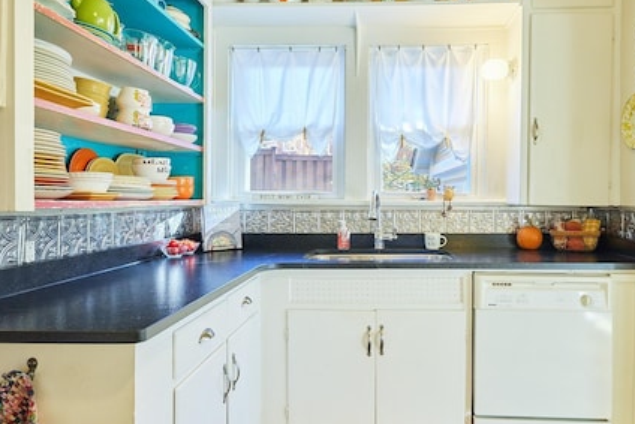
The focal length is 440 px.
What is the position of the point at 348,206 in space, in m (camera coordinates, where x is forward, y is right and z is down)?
(2.50, 0.19, -0.04)

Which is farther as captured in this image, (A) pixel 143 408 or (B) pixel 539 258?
(B) pixel 539 258

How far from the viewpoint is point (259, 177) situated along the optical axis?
268 centimetres

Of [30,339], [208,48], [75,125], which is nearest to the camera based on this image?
[30,339]

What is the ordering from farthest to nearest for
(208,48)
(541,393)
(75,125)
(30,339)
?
(208,48), (541,393), (75,125), (30,339)

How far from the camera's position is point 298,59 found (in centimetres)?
261

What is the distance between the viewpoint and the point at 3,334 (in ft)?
3.47

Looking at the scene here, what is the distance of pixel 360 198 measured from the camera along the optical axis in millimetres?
2558

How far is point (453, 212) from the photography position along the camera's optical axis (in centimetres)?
242

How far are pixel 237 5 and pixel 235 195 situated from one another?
1048 millimetres

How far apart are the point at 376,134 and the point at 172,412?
1839mm

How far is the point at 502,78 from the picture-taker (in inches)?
94.2

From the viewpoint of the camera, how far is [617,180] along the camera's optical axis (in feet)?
6.80

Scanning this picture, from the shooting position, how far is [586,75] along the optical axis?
6.82ft

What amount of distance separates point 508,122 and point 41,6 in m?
2.15

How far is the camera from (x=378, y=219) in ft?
7.88

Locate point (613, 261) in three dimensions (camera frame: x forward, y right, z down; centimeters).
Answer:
(186, 135, 23)

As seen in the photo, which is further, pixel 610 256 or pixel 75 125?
pixel 610 256

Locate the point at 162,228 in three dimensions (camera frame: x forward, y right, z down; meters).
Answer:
(2.30, -0.76, 0.08)

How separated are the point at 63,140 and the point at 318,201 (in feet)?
4.06

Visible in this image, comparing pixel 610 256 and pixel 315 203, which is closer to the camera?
pixel 610 256

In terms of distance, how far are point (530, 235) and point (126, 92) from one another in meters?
2.02

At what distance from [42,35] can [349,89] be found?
5.08ft
